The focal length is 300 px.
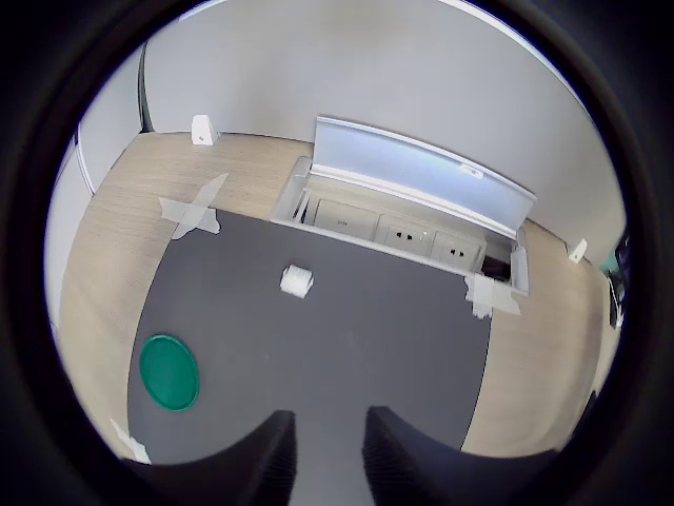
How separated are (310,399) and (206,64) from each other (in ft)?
1.41

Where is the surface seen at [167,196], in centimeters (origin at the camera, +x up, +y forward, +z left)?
(9.1, 33.6, 24.1)

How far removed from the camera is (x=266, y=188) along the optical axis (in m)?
0.35

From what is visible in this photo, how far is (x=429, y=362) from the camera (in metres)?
0.28

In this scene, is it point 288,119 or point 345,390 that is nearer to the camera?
point 345,390

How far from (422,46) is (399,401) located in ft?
1.20

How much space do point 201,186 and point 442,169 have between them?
1.029 feet

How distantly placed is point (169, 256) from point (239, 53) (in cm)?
27.4

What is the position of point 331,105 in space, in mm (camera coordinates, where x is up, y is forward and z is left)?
(187, 312, 11)

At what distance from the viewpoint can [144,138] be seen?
15.84 inches

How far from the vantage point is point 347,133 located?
32.8cm

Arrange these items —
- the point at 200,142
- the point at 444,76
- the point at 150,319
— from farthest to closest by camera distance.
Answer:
the point at 200,142
the point at 150,319
the point at 444,76

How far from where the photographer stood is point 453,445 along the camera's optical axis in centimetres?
23.0

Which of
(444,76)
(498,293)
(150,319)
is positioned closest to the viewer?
(444,76)

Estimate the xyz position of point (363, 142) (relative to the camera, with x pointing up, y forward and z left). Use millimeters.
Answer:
(142, 334, -28)

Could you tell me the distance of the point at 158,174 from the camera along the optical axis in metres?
0.35

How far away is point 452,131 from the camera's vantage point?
295 mm

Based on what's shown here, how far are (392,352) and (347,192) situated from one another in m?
0.22

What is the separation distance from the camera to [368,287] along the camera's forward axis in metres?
0.31

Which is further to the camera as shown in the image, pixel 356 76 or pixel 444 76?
pixel 356 76

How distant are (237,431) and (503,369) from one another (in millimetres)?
303

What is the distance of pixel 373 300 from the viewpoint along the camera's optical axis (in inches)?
11.83
